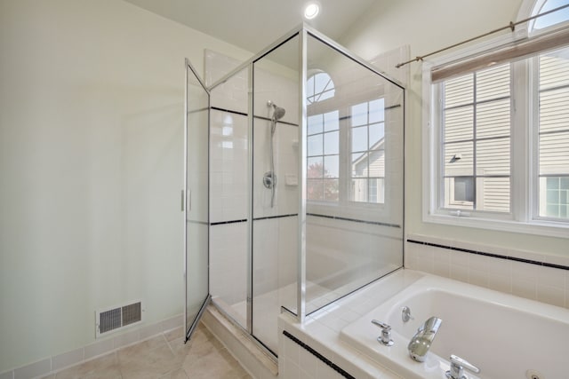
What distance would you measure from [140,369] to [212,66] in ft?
7.98

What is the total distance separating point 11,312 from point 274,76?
2171mm

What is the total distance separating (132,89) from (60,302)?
5.09 feet

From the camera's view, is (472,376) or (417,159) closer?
(472,376)

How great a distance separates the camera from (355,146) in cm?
183

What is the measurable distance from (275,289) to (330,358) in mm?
626

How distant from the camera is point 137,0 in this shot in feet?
5.86

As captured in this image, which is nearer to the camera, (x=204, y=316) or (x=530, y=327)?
(x=530, y=327)

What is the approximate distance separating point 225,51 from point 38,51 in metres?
1.35

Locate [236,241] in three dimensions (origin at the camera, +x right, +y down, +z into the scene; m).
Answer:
(-0.46, 0.51, 2.36)

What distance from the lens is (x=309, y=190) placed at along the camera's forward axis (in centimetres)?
138

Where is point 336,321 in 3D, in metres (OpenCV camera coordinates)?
(0.28, 0.70, 1.28)

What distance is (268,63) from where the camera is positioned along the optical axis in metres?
1.58

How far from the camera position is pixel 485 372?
134 centimetres

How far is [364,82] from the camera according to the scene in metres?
1.89

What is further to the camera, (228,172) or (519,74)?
(228,172)

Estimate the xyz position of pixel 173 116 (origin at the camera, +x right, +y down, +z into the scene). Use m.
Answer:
(-0.93, -0.61, 2.03)

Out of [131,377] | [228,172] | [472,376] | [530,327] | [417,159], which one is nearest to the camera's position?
[472,376]

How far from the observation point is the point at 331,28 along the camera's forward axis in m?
2.40

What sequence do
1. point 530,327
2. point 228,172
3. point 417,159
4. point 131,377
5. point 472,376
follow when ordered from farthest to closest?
point 228,172, point 417,159, point 131,377, point 530,327, point 472,376

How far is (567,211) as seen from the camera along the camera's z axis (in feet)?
4.59

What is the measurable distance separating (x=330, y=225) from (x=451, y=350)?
1.03 meters

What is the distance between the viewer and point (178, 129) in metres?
2.04
